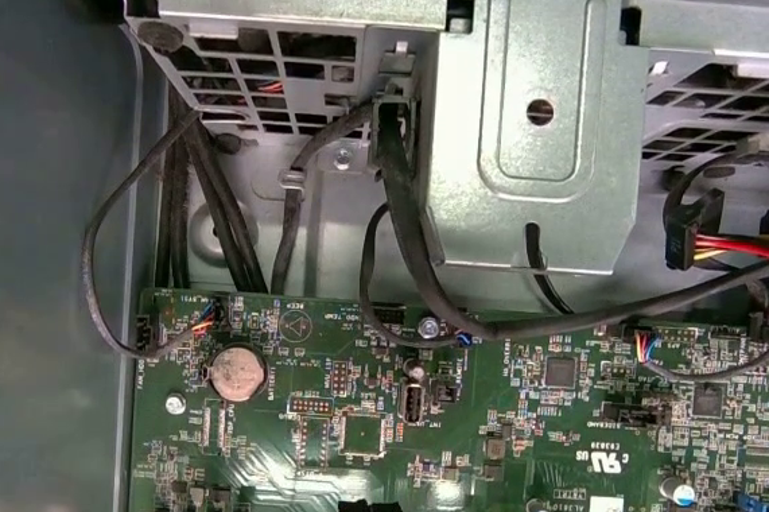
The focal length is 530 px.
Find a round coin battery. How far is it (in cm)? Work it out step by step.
Pixel: (237, 372)
Edge pixels: (217, 392), (256, 353)
Span in pixels = √((256 - 217)² + (392 - 353)²) = 55 px
Real span ≈ 2.1 cm
Depth = focal length · real span / span in pixels = 530 · 2.1 / 55 = 20.2 cm
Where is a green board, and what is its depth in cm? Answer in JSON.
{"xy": [352, 377], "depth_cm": 20.4}
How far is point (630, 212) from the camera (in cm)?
12.0
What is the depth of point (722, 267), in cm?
18.5
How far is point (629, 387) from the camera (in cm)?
20.4
